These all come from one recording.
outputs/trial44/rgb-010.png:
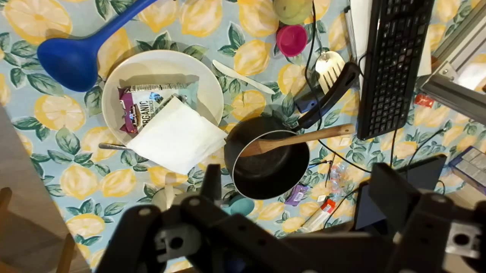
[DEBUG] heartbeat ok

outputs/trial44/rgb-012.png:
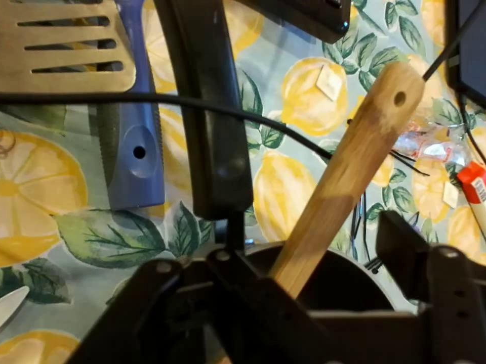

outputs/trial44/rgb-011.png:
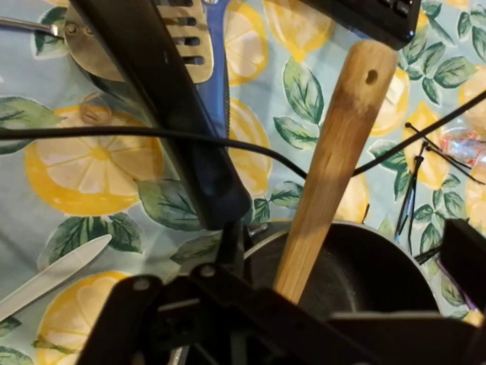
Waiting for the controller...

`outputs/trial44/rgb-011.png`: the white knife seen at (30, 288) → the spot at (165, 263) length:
0.078 m
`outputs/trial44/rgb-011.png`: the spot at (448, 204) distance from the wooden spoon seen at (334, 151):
0.268 m
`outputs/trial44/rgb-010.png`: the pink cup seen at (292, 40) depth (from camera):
0.531 m
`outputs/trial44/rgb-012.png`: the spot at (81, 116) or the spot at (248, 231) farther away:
the spot at (248, 231)
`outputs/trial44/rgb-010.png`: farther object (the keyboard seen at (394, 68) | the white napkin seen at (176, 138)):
the keyboard
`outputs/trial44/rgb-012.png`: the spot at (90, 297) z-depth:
0.210 m
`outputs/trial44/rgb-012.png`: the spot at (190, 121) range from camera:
0.151 m
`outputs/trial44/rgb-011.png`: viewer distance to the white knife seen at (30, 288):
0.228 m
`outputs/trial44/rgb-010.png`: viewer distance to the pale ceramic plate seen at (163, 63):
0.489 m
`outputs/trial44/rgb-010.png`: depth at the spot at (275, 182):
0.693 m
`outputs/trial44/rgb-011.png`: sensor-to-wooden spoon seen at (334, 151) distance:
0.165 m
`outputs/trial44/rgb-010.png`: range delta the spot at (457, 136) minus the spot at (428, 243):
0.823 m
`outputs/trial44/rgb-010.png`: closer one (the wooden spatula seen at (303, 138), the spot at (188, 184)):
the wooden spatula seen at (303, 138)
